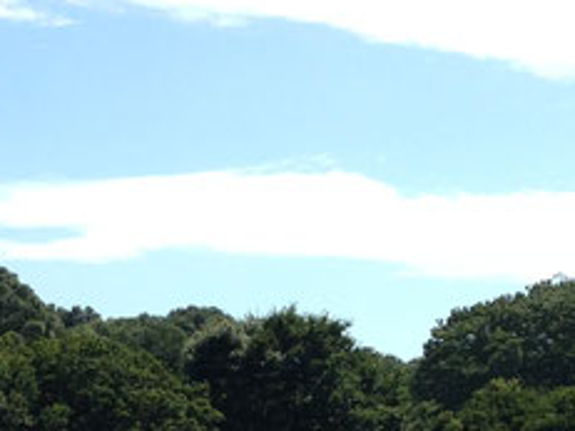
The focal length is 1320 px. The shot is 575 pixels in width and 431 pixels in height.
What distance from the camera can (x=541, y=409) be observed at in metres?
62.7

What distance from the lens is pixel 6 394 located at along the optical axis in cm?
6163

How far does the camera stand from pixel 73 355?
210ft

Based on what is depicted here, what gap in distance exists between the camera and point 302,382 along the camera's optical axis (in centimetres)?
6622

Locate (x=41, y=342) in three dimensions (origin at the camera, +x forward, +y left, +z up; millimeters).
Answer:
(66597, 12583, -6475)

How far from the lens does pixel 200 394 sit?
64556 millimetres

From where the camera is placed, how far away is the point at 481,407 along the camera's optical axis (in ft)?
211

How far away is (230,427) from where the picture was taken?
215 ft

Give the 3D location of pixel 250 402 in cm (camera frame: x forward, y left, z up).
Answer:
(6576, 187, -938)

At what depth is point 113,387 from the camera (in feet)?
206

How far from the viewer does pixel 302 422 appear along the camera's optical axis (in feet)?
215
